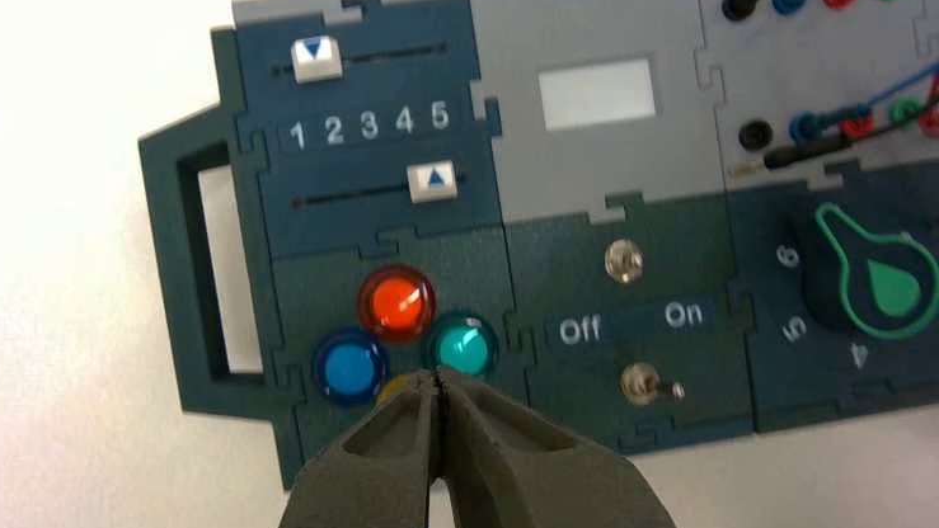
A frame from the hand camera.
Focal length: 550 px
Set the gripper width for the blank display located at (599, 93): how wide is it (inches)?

1.0 inches

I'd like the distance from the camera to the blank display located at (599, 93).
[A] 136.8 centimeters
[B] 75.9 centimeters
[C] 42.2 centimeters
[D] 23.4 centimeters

[D] 23.4 centimeters

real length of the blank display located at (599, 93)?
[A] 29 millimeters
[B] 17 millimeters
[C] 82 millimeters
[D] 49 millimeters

[D] 49 millimeters

